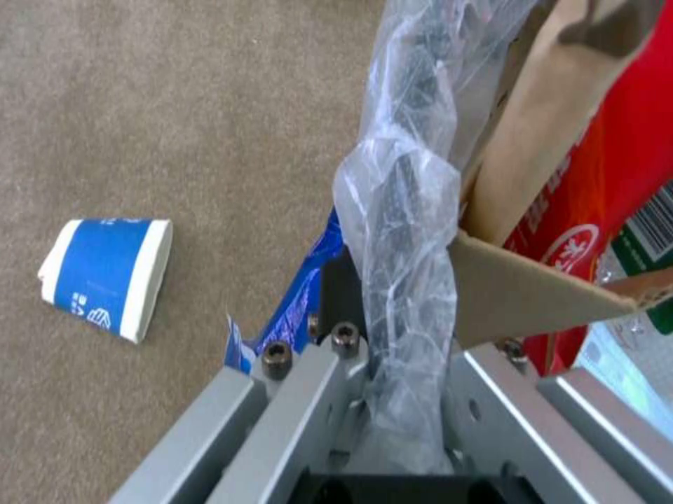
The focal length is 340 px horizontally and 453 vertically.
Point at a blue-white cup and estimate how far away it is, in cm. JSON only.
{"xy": [105, 275], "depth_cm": 37.1}
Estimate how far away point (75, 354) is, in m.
0.367
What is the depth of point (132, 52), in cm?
50.7
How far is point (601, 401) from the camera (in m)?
0.074
